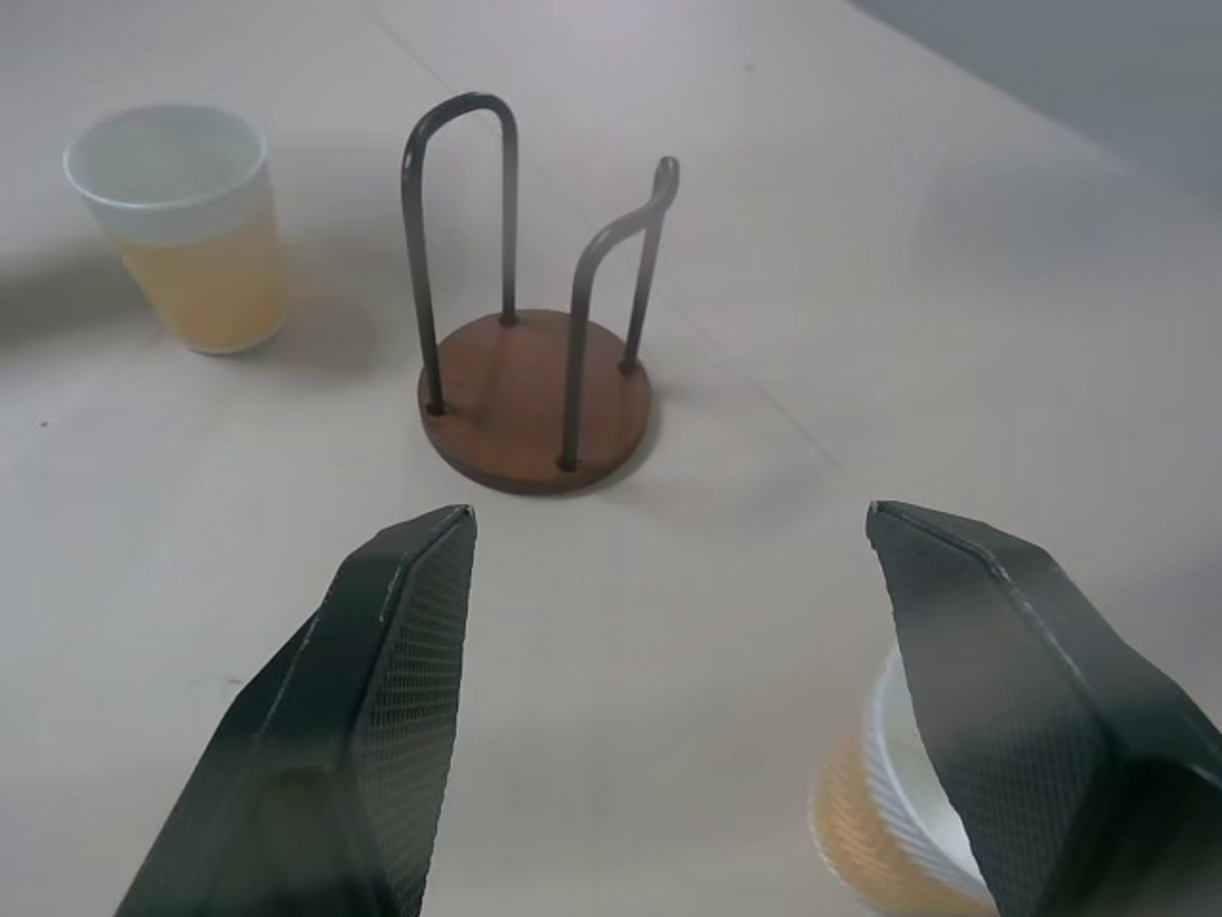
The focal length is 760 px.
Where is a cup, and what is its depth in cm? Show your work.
Position in the image: (184, 220)
Endpoints: (129, 267), (267, 175)
Size in pixels = sqrt((267 - 129)**2 + (267 - 175)**2) = 166 px
True size ~ 6.9 cm
Distance from the camera = focal length * true size / size in pixels = 760 * 6.9 / 166 = 31.6 cm
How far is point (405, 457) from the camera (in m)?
0.321
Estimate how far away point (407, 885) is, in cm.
7.0
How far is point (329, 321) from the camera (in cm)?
36.2
